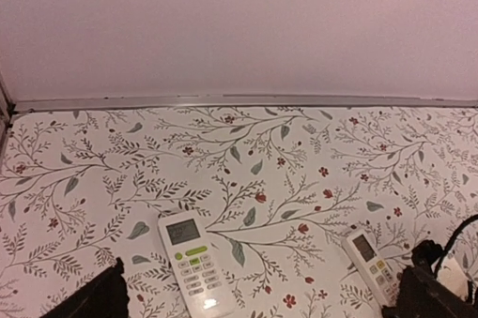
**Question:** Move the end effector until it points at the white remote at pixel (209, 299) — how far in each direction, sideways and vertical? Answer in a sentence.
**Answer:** The offset is 2.4 inches left and 9.1 inches down.

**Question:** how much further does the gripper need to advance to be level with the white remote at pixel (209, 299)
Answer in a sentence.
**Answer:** That'd be 5.8 inches.

